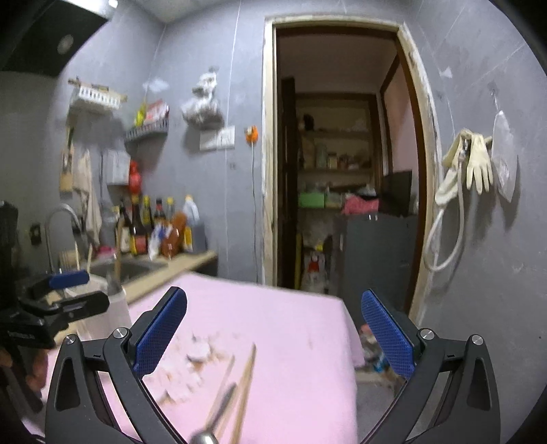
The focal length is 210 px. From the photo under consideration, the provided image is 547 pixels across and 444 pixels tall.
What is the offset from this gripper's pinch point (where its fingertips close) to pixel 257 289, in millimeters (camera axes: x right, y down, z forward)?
(-38, 126, 409)

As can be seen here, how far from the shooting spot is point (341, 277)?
1214 mm

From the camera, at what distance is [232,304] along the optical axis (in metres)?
0.462

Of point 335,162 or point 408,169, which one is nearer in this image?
point 408,169

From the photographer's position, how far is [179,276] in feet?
2.043

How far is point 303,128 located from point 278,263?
61.57 inches

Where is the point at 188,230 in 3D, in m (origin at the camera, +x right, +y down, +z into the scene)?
(-0.338, 0.011, 0.818)

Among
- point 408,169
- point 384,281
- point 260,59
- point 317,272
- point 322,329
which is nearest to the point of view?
point 322,329

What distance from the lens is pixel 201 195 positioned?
89.8 cm

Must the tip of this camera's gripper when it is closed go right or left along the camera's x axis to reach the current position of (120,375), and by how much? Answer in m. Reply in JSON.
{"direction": "left", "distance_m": 0.048}

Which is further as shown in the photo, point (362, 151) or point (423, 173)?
point (362, 151)

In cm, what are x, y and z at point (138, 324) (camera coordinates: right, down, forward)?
(-5.6, 4.1, 6.9)

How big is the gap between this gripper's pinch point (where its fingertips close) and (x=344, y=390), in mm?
221

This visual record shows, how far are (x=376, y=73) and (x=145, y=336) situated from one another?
7.795 feet

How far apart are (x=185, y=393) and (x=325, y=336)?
0.260 m

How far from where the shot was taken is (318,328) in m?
0.370

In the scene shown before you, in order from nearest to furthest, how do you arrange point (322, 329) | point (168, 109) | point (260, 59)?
point (322, 329)
point (260, 59)
point (168, 109)

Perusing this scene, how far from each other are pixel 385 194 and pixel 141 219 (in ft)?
5.203

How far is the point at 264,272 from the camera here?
2.924 ft

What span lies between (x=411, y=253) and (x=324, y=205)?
99.5 centimetres

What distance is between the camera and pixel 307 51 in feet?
4.432

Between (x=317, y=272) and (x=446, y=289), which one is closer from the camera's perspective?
(x=446, y=289)

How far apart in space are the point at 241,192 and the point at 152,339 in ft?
2.678

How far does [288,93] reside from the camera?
1602 mm

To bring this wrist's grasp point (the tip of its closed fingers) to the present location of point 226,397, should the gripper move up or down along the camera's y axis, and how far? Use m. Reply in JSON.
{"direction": "down", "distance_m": 0.186}

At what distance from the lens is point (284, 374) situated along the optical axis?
254 mm

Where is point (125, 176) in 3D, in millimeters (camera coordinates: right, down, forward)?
(-727, -259, 841)
